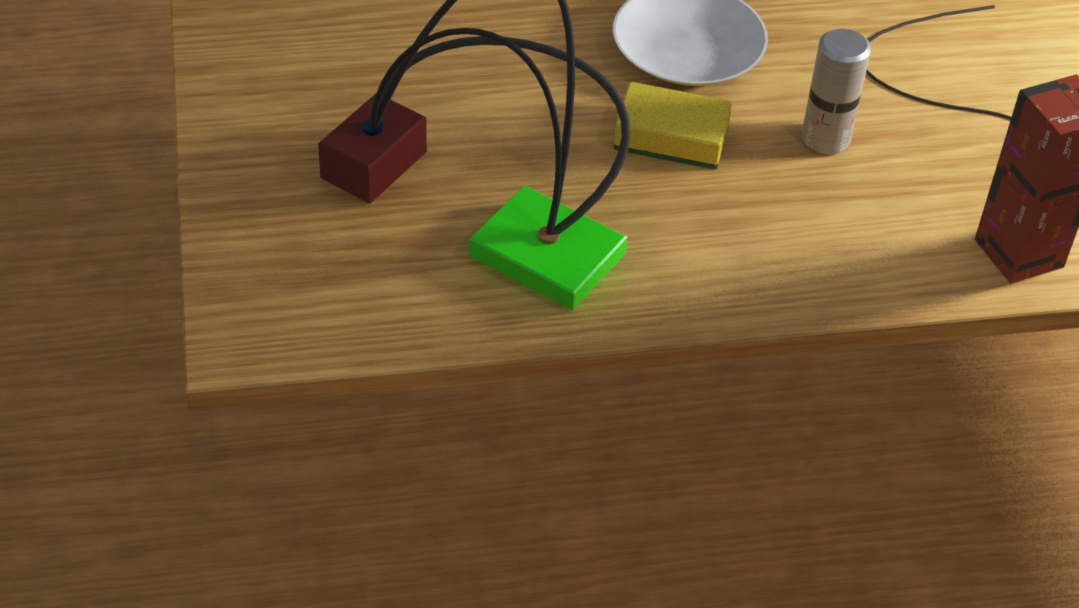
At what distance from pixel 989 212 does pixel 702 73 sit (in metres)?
0.37

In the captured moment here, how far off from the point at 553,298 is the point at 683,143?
245 millimetres

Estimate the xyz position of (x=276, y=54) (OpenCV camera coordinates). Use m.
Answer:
(-0.290, -0.275, 2.063)

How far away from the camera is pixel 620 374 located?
265.0 centimetres

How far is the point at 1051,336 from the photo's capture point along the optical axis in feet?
8.97

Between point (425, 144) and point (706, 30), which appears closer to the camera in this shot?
point (425, 144)

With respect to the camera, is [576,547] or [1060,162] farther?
[576,547]

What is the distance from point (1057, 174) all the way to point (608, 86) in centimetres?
43.6

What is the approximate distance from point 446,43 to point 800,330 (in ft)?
1.48

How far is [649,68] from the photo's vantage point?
6.754 ft

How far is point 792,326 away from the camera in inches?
71.68

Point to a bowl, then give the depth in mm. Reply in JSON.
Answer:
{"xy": [690, 38], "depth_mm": 2104}

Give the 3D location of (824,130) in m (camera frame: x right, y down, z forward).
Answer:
(0.299, -0.182, 1.961)

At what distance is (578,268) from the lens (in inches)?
71.84

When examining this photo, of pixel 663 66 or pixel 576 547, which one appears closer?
pixel 663 66

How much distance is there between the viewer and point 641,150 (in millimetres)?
1973

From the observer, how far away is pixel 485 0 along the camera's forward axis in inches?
84.34

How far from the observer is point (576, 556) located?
2.44 metres
